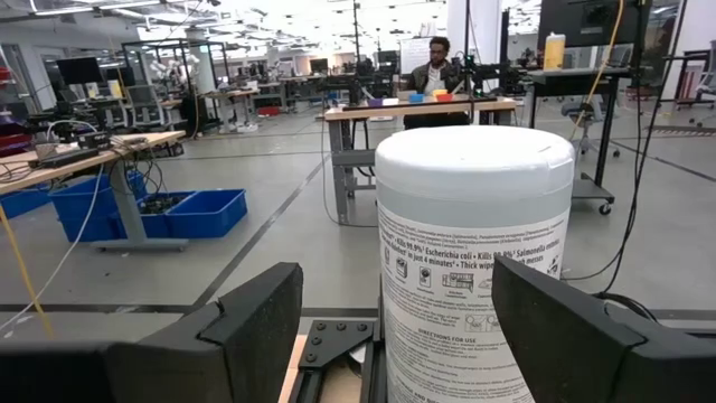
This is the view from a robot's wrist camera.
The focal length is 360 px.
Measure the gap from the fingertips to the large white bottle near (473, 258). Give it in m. 0.076
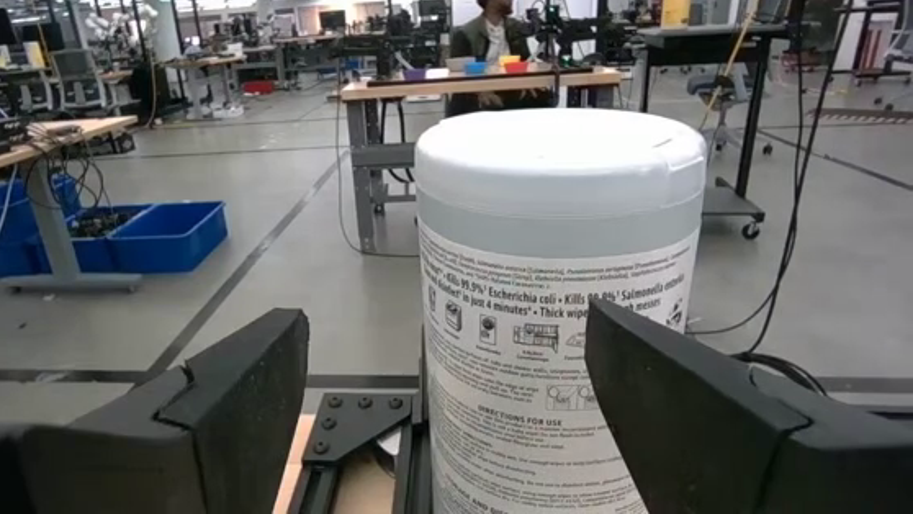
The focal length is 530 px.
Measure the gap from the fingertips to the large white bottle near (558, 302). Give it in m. 0.076
